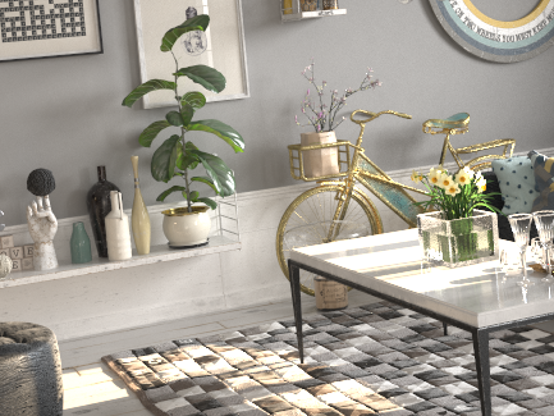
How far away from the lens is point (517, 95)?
6.62 metres

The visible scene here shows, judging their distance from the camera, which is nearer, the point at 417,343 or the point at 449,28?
the point at 417,343

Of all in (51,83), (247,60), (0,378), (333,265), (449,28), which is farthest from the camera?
(449,28)

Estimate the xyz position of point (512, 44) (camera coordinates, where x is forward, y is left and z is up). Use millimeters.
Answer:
(6528, -1372, 953)

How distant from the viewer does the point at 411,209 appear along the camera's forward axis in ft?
20.3

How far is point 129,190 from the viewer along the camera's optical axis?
19.0ft

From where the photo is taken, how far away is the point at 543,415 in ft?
13.0

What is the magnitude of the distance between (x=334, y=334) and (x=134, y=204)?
46.1 inches

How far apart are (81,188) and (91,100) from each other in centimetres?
44

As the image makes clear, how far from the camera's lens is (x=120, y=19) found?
5.67 meters

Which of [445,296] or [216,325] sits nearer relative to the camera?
[445,296]

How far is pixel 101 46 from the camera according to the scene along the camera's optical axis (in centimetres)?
561

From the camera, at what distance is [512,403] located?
4117 millimetres

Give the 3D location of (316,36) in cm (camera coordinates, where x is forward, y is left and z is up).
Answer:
(609, -22, 93)

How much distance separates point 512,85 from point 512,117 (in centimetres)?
19

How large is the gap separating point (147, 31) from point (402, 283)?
238 centimetres

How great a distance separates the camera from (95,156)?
569 cm

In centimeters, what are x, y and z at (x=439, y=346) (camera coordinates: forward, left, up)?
(490, -69, -58)

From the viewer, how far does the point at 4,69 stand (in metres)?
5.48

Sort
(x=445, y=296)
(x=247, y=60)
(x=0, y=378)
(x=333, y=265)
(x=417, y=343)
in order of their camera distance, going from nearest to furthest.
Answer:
(x=445, y=296) → (x=0, y=378) → (x=333, y=265) → (x=417, y=343) → (x=247, y=60)

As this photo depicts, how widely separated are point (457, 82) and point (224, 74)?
1.43m

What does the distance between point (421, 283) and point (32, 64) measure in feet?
8.30

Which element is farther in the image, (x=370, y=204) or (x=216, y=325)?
(x=370, y=204)
